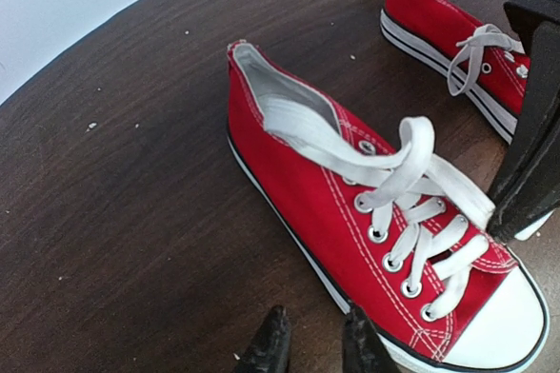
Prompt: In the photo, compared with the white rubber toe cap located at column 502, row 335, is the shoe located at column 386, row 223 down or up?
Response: up

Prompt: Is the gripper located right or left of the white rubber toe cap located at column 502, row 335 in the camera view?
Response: left

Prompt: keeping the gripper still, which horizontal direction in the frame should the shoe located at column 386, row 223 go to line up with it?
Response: left

